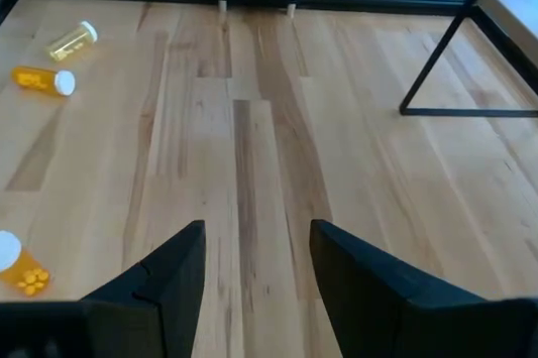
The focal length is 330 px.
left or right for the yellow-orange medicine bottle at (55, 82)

Left

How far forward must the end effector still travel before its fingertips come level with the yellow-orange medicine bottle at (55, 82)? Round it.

27 cm

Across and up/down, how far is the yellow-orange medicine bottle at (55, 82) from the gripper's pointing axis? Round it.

Left 21 cm and up 3 cm

